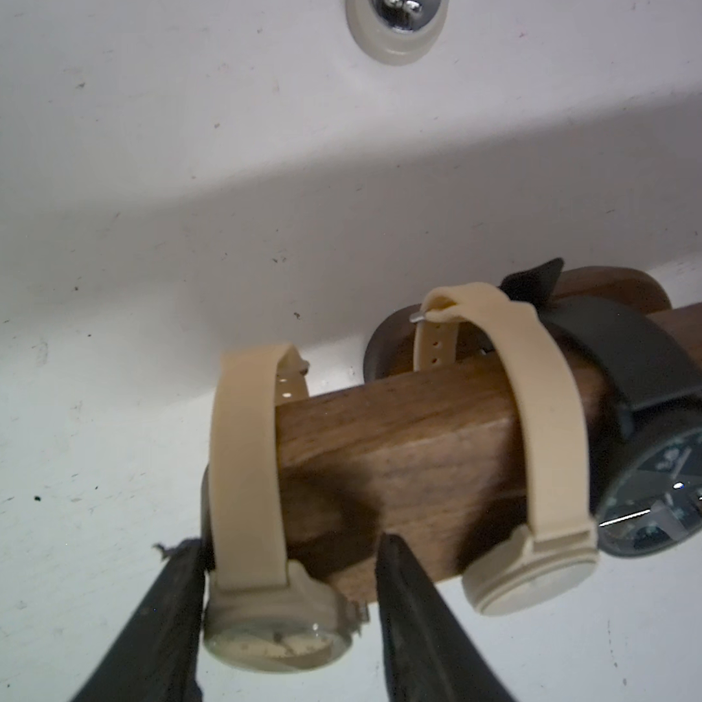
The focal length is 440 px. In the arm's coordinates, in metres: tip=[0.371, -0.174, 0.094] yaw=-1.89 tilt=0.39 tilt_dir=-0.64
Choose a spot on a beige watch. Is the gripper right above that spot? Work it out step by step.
Beige watch: at (272, 636)
Where the gripper would land: (296, 559)
Gap right in the picture ≈ -0.006 m
Gap up in the picture ≈ -0.006 m
Picture right, in the arm's axes = (cos(yaw), sin(yaw)) = (cos(-1.89), sin(-1.89)) = (-0.314, -0.949)
Picture up, in the arm's axes = (-sin(yaw), cos(yaw)) = (0.949, -0.314)
Move = gap right × picture right + gap up × picture up = -0.006 × (-0.314, -0.949) + (-0.006) × (0.949, -0.314) = (-0.004, 0.008) m
Target = tip + move = (0.371, -0.174) + (-0.004, 0.008) = (0.367, -0.166) m
Distance to move = √((-0.004)² + 0.008²) = 0.009 m
Lined up (within 0.02 m)? 0.009 < 0.02, so yes
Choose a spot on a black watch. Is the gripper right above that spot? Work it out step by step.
Black watch: at (671, 480)
Where the gripper would land: (296, 559)
Gap right in the picture ≈ 0.083 m
Gap up in the picture ≈ 0.015 m
Picture right, in the arm's axes = (cos(yaw), sin(yaw)) = (cos(-1.89), sin(-1.89)) = (-0.314, -0.949)
Picture up, in the arm's axes = (-sin(yaw), cos(yaw)) = (0.949, -0.314)
Move = gap right × picture right + gap up × picture up = 0.083 × (-0.314, -0.949) + 0.015 × (0.949, -0.314) = (-0.012, -0.083) m
Target = tip + move = (0.371, -0.174) + (-0.012, -0.083) = (0.359, -0.257) m
Distance to move = √((-0.012)² + (-0.083)²) = 0.084 m
Lined up (within 0.02 m)? 0.084 ≥ 0.02, so no
